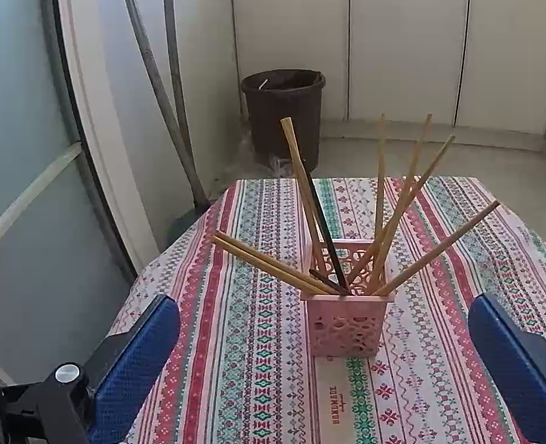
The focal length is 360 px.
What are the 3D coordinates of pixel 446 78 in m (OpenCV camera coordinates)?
(0.590, -0.498, 1.060)

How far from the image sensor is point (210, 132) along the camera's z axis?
1.03 meters

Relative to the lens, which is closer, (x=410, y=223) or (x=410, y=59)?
(x=410, y=223)

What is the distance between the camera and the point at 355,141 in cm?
128.3

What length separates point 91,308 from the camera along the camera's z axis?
1.398 ft

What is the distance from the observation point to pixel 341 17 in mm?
1019

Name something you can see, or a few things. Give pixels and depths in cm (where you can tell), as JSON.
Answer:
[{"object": "striped patterned cloth", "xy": [268, 400], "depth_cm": 31.4}, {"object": "dark bin", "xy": [283, 111]}, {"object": "pink perforated holder", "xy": [349, 325], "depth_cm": 30.9}]

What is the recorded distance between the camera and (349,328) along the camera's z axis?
31.2 cm

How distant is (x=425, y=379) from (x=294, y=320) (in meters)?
0.16

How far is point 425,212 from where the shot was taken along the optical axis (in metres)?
0.51

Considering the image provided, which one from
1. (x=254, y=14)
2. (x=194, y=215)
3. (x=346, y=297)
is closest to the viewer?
(x=346, y=297)

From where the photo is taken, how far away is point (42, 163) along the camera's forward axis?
13.07 inches

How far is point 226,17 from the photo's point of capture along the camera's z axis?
104.4cm

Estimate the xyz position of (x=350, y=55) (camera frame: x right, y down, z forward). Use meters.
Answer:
(0.251, -0.561, 1.094)

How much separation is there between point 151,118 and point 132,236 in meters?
0.31

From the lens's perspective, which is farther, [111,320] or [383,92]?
[383,92]

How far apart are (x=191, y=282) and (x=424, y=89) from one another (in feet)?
3.47

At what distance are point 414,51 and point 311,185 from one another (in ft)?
3.24
